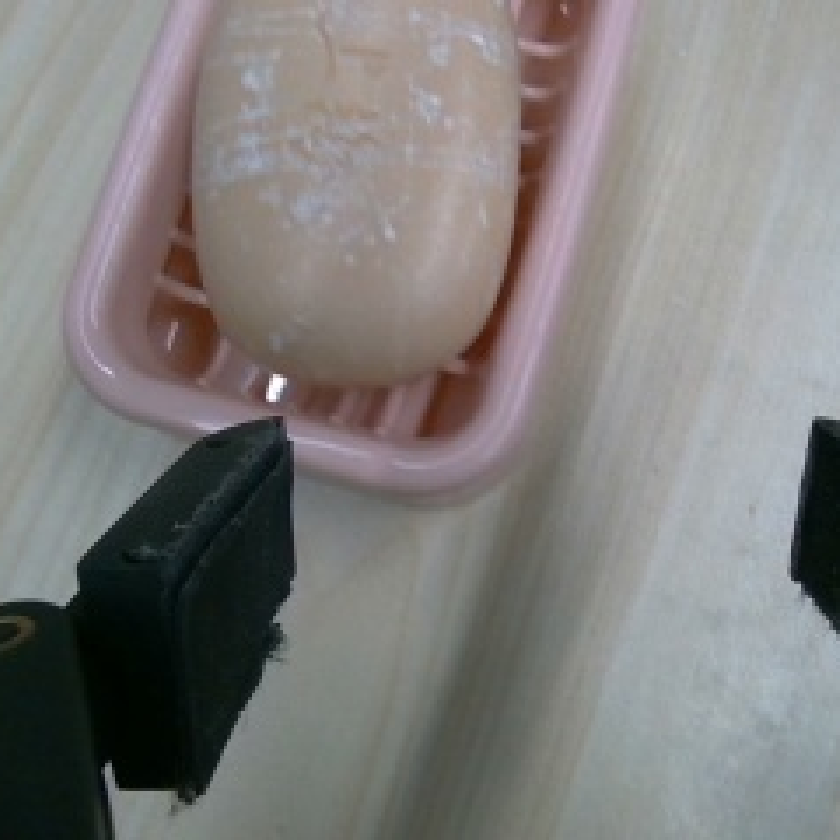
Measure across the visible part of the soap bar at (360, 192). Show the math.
True span ≈ 5.4 cm
Opposite edges: (194, 192), (516, 192)
Apparent span = 516 - 194 = 322 px
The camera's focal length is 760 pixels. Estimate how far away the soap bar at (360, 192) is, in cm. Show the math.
Distance from the camera = focal length · true span / apparent span = 760 · 5.4 / 322 = 12.7 cm
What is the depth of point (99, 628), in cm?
6.7
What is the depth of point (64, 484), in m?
0.16
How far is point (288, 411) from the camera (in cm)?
14.0
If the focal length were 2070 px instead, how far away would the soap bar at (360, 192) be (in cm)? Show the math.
Distance from the camera = focal length · true span / apparent span = 2070 · 5.4 / 322 = 34.7 cm
